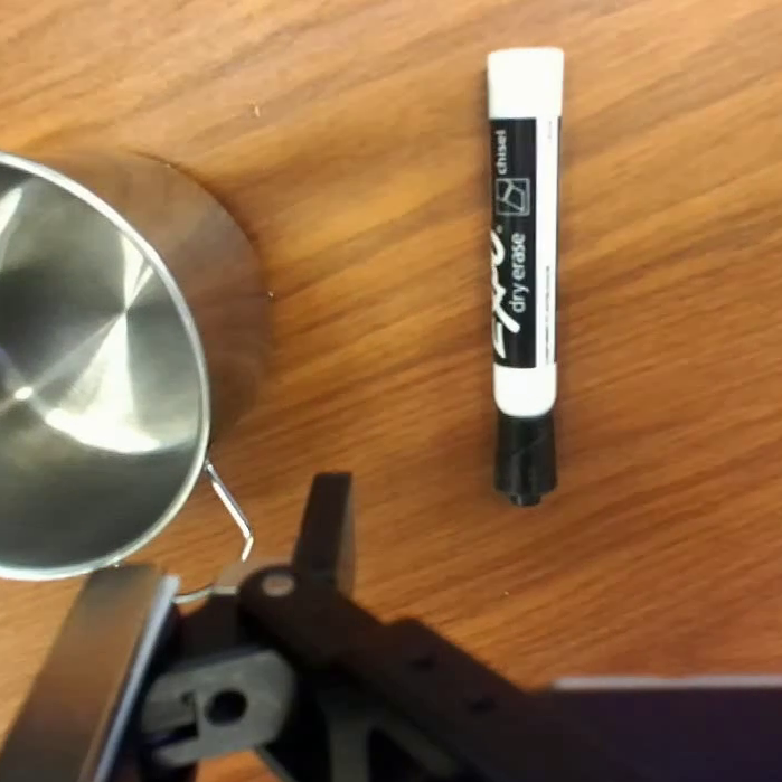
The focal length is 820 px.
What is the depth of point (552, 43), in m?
0.216
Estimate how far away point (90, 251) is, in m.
0.240
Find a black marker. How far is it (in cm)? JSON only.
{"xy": [525, 247], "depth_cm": 22.1}
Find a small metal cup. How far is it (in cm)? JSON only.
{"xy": [2, 369], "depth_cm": 24.7}
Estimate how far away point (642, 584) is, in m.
0.265
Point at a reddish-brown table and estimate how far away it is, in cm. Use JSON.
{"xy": [728, 281], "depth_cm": 23.3}
